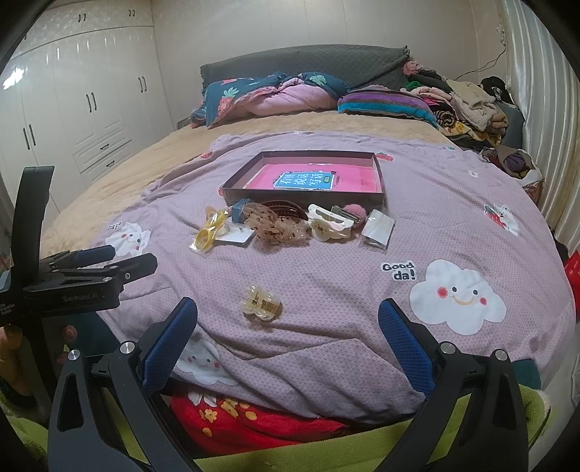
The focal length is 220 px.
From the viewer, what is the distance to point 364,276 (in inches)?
10.31

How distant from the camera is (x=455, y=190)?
390 millimetres

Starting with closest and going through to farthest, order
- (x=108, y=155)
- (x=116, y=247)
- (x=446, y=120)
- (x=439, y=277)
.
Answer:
(x=439, y=277) → (x=116, y=247) → (x=446, y=120) → (x=108, y=155)

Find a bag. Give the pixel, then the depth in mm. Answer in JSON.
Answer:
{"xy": [206, 235], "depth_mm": 343}

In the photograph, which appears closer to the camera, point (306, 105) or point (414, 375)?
point (414, 375)

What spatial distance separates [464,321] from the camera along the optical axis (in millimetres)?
189

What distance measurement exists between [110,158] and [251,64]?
176.9 centimetres

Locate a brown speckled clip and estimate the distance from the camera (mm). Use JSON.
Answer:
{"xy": [275, 225], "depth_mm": 325}

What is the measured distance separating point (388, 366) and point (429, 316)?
0.250ft

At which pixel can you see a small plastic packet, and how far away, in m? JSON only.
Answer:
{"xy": [377, 226], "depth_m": 0.314}

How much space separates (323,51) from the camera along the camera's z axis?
5.109ft

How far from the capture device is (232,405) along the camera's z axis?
23.7 cm

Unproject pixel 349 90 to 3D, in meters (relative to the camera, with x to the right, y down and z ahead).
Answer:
(0.429, -1.038, 1.270)

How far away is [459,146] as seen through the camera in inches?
48.80

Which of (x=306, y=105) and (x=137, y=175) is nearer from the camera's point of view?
(x=137, y=175)

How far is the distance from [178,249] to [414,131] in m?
1.037

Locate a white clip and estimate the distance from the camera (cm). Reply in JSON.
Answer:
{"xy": [327, 223], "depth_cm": 31.3}

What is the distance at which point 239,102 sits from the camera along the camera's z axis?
4.029 feet

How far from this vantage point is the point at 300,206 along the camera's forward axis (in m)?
0.388

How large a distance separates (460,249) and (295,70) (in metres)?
2.195

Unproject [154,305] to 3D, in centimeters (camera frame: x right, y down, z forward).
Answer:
(-19.0, 9.5, 26.7)

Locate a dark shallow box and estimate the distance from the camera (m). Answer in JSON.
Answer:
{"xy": [376, 198], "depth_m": 0.344}
